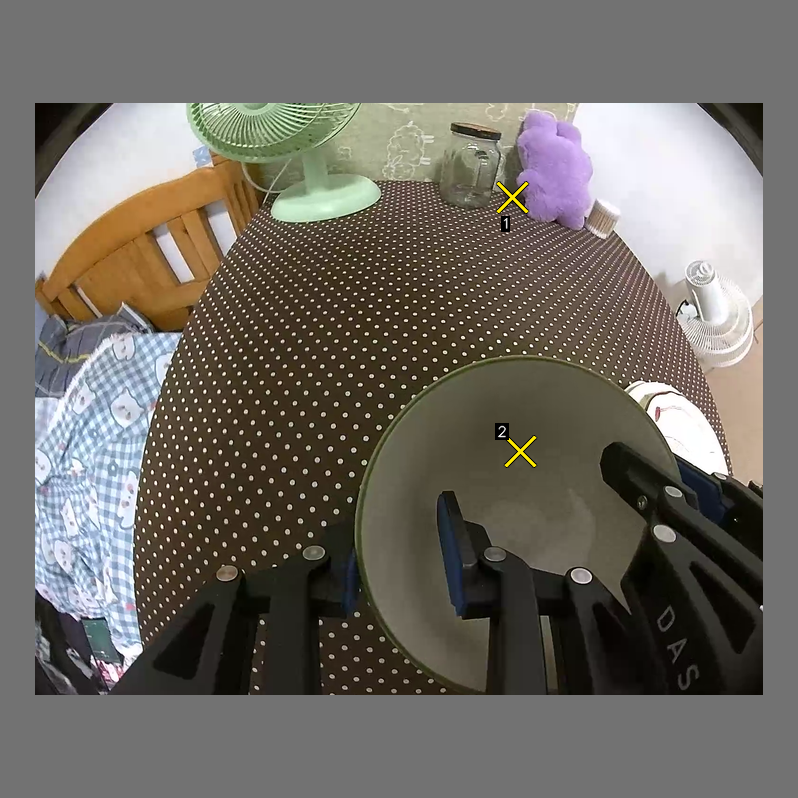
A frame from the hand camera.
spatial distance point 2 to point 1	522 millimetres
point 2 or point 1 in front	Point 2
